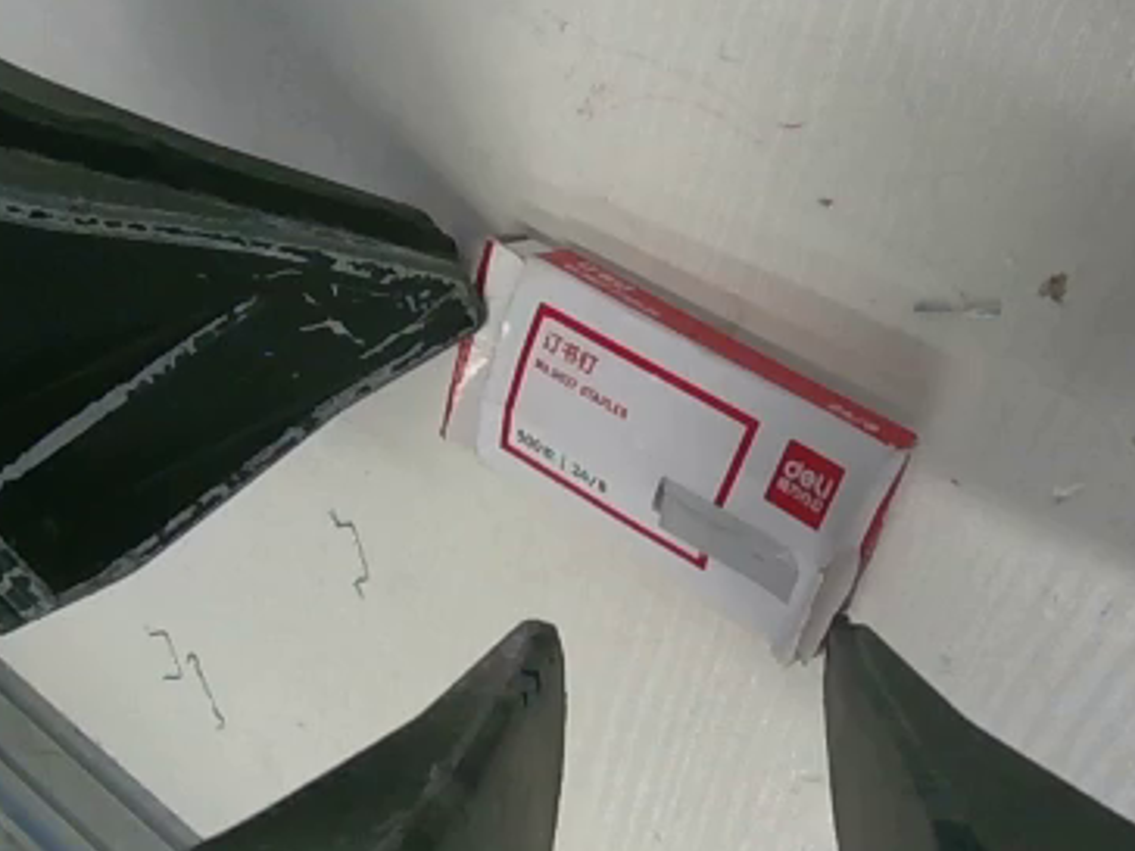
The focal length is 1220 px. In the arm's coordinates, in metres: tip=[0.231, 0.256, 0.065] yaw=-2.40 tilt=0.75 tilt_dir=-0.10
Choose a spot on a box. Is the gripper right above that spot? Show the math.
Box: at (746, 478)
Where the gripper would land: (820, 558)
Offset right in the image: about -0.012 m
Offset up in the image: about 0.010 m
Image right, in the arm's axes = (cos(yaw), sin(yaw)) = (cos(-2.40), sin(-2.40)) = (-0.737, -0.675)
Image up, in the arm's axes = (-sin(yaw), cos(yaw)) = (0.675, -0.737)
Move = offset right * image right + offset up * image up = -0.012 * (-0.737, -0.675) + 0.010 * (0.675, -0.737) = (0.016, 0.001) m
New position = tip + move = (0.231, 0.256) + (0.016, 0.001) = (0.247, 0.257) m
Distance to move = sqrt(0.016^2 + 0.001^2) = 0.016 m
Lined up (within 0.02 m)? 0.016 < 0.02, so yes
